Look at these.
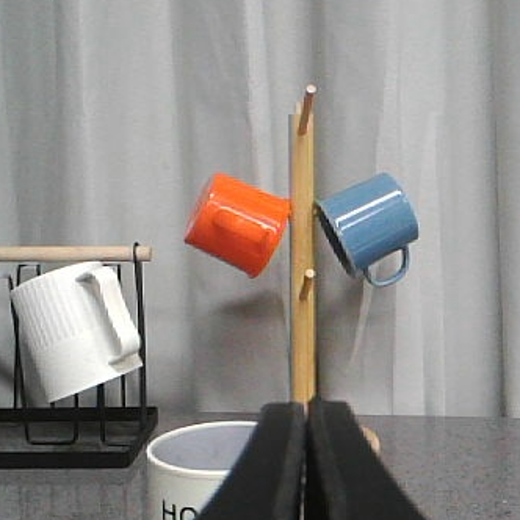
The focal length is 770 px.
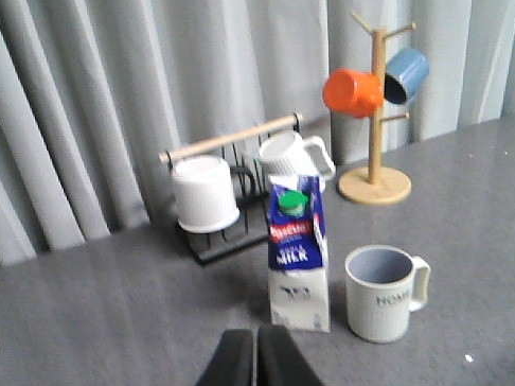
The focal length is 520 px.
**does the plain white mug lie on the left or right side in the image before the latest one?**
left

